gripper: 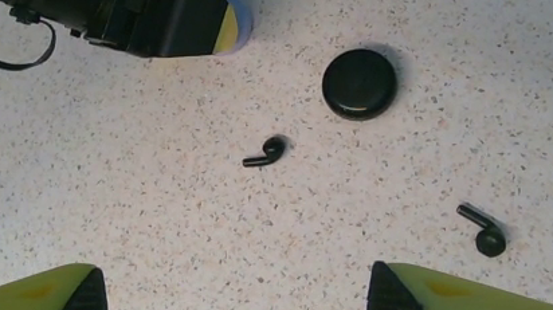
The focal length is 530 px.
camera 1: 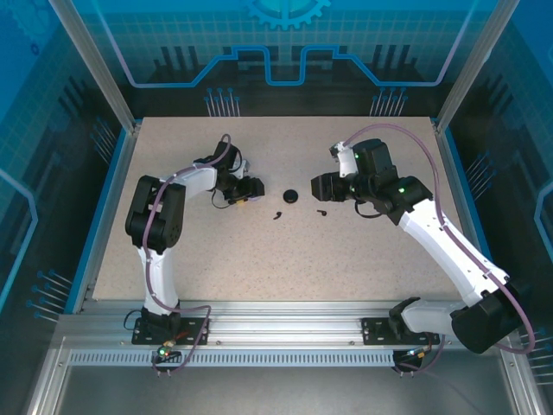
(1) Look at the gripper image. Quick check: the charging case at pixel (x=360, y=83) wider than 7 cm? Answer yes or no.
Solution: no
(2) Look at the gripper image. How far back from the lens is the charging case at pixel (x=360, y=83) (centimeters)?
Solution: 34.0 cm
